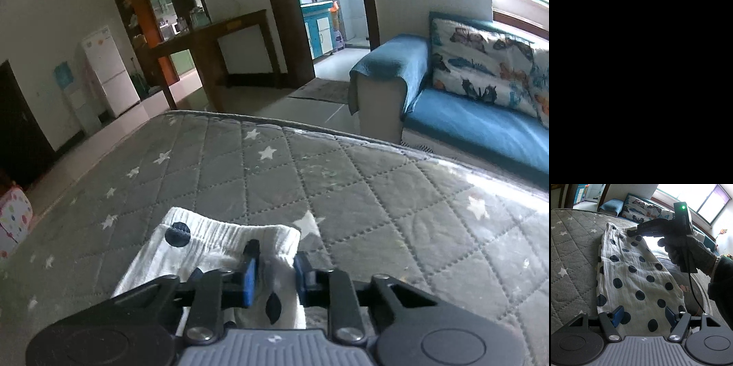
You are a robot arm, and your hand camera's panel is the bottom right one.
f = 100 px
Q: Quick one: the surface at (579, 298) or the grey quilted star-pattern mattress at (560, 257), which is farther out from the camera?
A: grey quilted star-pattern mattress at (560, 257)
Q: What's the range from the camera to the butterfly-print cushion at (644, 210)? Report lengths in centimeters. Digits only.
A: 147.2
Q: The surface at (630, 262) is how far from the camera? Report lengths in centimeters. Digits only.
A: 24.1
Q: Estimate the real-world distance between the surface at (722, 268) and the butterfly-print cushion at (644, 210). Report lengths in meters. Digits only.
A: 1.648
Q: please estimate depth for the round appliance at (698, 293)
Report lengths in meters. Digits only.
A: 0.314
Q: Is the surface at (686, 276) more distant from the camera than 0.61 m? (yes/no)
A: no
